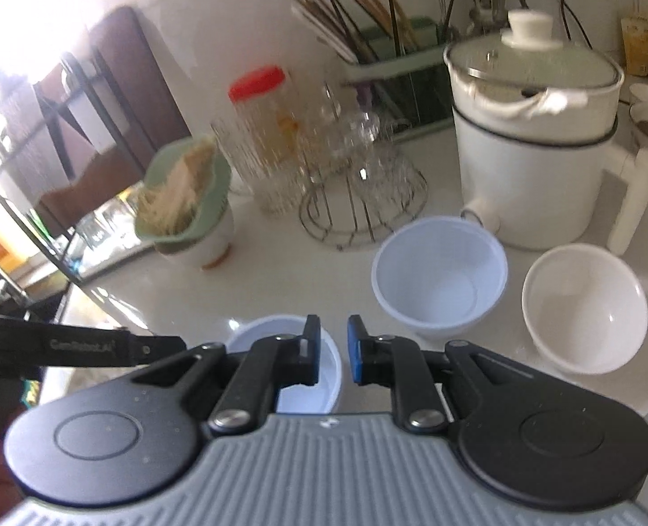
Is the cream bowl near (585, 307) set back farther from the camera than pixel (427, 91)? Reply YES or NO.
NO.

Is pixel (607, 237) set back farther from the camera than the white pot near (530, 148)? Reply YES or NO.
YES.

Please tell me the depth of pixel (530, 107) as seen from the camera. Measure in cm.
Around 18.6 cm.

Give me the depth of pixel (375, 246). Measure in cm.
Its depth is about 37.7 cm.

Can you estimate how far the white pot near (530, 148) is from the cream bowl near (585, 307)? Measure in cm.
roughly 16.0 cm

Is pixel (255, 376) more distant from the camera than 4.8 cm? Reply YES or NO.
YES.

